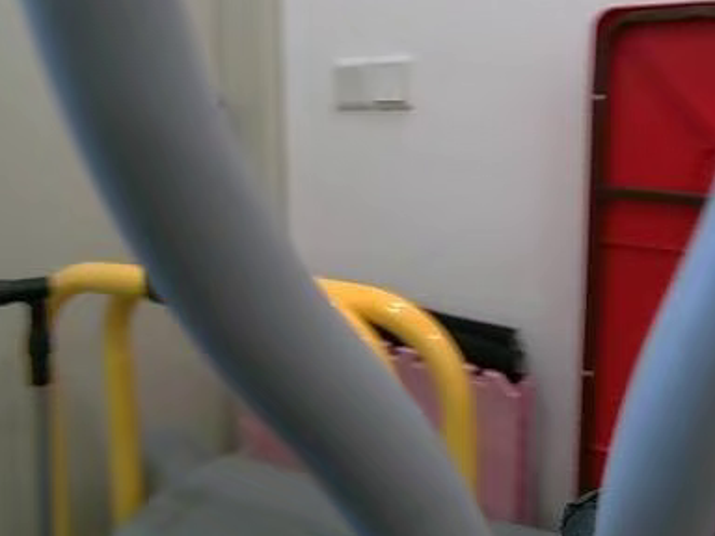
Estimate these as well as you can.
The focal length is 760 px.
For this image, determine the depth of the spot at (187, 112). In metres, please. Roughly 0.065 m.
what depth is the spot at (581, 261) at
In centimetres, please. Roughly 104.0 cm.
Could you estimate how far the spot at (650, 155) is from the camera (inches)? Roughly 34.5 in.
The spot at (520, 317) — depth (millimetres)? Roughly 1143 mm.
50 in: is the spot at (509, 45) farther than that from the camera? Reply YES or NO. NO.
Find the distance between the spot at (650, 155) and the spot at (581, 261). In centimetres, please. Roughly 21.3 cm.
